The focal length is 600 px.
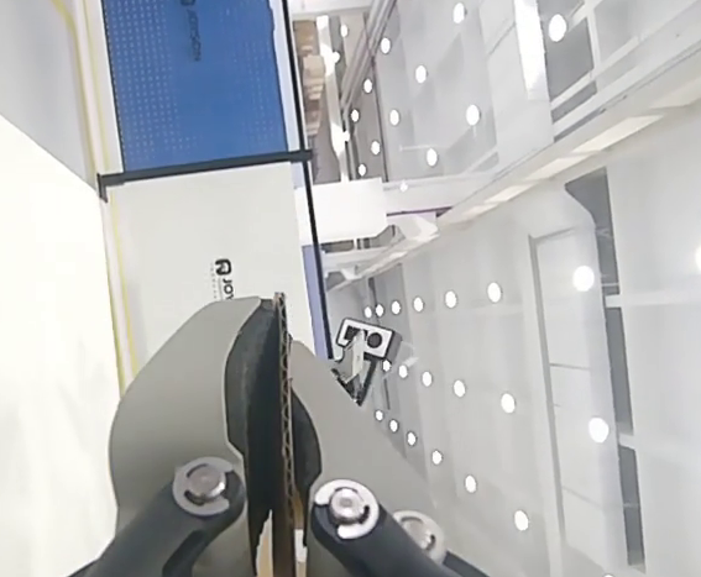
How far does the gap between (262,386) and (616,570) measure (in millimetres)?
6280

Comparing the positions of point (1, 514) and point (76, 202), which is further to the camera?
point (76, 202)

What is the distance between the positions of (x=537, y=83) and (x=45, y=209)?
546.6 cm

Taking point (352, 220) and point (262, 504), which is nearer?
point (262, 504)

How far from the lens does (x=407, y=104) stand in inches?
270.46

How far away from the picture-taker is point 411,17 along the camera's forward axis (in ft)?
21.280

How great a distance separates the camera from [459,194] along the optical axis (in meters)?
6.530

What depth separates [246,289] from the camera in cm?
316.9

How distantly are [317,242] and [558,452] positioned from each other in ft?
13.197

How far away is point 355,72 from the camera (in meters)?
6.376

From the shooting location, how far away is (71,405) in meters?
0.554

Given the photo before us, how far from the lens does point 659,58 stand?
4.596m

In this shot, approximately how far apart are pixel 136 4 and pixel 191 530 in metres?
3.686

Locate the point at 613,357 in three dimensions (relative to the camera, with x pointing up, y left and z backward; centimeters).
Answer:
(-62.7, -235.4, -553.4)

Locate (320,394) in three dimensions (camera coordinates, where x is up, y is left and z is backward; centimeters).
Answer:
(-2.1, 0.6, -11.5)

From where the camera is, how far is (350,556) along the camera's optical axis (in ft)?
0.259

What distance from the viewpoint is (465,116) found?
639.0cm

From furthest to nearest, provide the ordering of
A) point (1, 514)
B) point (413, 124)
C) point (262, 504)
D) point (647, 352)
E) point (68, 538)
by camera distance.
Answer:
point (413, 124), point (647, 352), point (68, 538), point (1, 514), point (262, 504)

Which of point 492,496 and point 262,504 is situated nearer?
point 262,504

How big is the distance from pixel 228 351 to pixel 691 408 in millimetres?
5414

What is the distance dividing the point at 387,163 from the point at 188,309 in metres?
4.395

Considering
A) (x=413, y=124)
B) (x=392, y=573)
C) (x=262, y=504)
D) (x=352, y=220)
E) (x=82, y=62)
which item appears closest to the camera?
(x=392, y=573)

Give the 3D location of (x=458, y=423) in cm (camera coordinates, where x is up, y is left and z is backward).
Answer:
(-169.9, -135.3, -753.3)
